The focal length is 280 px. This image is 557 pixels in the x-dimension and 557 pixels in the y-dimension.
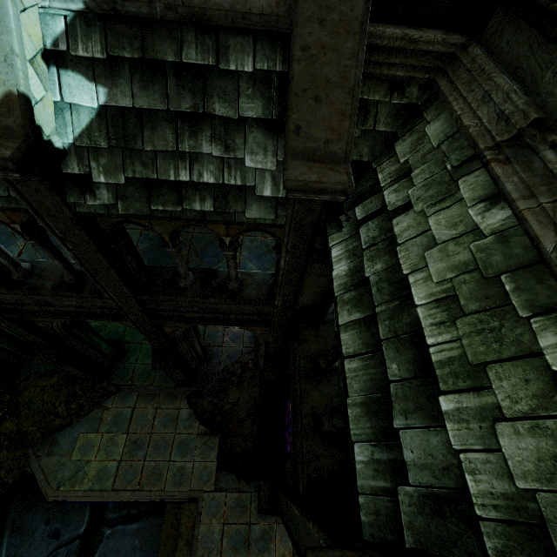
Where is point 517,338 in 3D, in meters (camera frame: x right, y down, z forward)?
(1.57, 0.40, 1.83)

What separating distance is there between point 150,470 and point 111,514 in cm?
153

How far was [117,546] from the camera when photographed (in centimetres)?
834

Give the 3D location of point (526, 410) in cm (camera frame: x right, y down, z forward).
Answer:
(148, 79, 166)

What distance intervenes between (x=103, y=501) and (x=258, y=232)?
967 centimetres

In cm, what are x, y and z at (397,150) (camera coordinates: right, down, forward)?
(142, -153, 332)

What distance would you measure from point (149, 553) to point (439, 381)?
10943 millimetres

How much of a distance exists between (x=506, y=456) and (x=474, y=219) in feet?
5.63

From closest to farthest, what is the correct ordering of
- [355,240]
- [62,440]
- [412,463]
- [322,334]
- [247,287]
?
[412,463]
[355,240]
[322,334]
[247,287]
[62,440]

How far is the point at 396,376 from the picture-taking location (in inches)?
89.9

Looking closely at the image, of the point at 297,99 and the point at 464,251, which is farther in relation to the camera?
the point at 297,99

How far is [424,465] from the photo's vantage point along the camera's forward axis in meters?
1.92

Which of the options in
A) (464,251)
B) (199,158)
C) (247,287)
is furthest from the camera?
(247,287)

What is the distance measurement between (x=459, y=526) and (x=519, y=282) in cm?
160

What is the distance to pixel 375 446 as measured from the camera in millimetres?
2188

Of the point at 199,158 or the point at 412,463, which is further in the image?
the point at 199,158

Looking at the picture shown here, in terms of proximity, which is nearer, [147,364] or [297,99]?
[297,99]

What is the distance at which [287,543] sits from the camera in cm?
845

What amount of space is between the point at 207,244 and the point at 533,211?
669 centimetres

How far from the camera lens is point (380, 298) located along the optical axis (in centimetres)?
267

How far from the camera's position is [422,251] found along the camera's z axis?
2.56 m

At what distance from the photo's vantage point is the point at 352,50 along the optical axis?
264 centimetres

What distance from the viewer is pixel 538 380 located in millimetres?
1681
